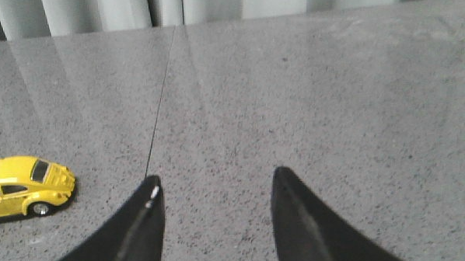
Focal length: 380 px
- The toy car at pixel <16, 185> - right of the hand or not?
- nope
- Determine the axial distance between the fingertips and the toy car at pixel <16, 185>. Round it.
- 7 inches
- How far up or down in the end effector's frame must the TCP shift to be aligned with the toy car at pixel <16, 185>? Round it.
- down 4 inches
